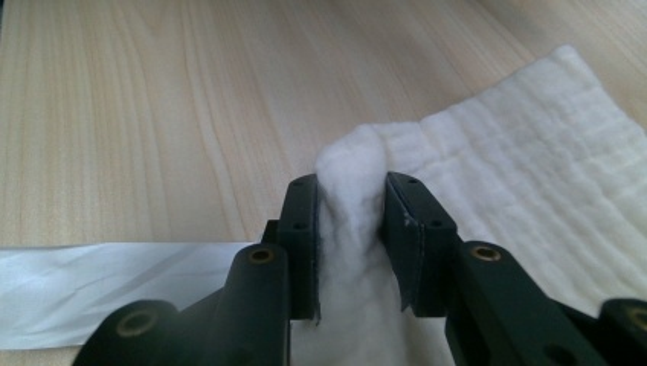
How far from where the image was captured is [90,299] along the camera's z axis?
3.39 inches

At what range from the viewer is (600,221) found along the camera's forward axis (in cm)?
11.2

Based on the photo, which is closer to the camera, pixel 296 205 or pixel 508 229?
pixel 296 205

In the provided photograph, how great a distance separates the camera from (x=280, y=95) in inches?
5.43

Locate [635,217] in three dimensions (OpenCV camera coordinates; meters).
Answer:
(0.106, 0.012, 0.112)

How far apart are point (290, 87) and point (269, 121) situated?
1.9 cm

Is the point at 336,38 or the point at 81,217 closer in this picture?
the point at 81,217

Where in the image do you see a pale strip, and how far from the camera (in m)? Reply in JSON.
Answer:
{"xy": [115, 284], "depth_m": 0.088}

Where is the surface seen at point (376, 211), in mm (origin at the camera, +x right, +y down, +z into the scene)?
(15, 8, 95)

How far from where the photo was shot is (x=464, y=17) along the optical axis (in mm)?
158

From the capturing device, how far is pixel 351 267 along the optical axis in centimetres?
8.8

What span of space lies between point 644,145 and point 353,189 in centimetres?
11.8

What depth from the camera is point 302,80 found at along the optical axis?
0.14m

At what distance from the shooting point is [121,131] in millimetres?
131

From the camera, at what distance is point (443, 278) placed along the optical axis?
7.2 centimetres

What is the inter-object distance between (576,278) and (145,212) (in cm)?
14.3

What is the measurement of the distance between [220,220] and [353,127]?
0.06 meters

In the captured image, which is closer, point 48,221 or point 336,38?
point 48,221
